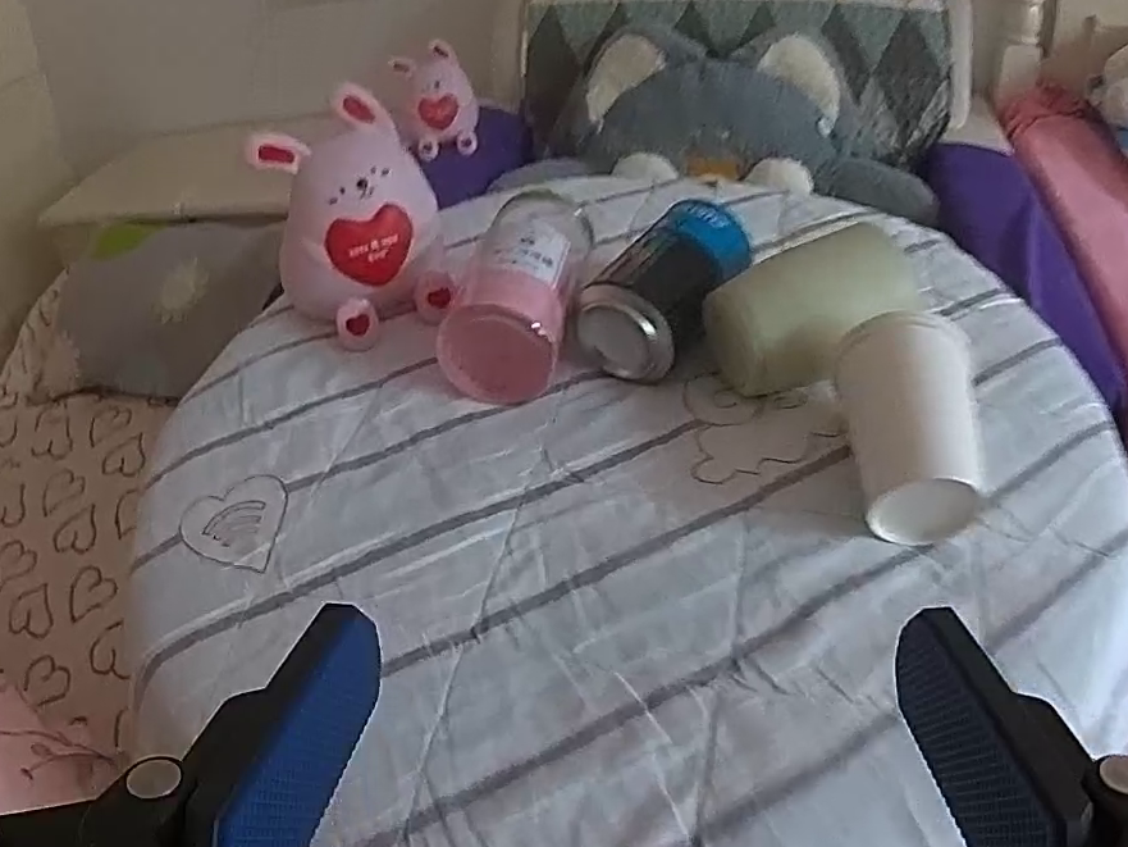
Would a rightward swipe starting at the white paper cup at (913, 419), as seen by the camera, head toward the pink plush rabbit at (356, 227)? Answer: no
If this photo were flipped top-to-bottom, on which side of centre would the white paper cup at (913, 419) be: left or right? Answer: right
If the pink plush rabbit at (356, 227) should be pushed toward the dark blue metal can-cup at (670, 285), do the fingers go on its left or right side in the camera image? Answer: left
